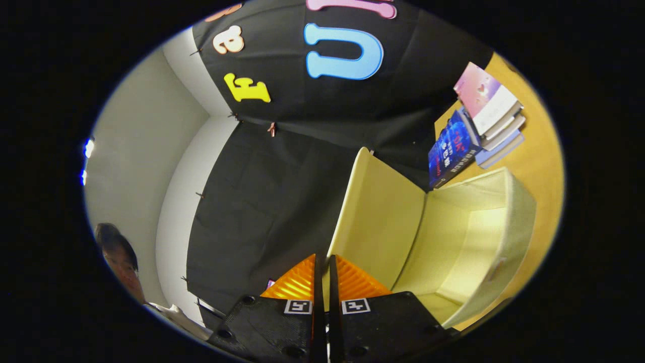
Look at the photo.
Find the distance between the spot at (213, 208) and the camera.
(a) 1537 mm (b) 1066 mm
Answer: (b) 1066 mm
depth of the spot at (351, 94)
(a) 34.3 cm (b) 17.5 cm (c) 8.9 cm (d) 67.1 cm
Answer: (d) 67.1 cm
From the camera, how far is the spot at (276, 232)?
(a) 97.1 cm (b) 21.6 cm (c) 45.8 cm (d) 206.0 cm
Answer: (a) 97.1 cm
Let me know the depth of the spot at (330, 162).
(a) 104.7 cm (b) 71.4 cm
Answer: (a) 104.7 cm
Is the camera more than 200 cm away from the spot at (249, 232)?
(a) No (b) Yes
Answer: (a) No
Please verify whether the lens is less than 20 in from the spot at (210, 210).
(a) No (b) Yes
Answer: (a) No
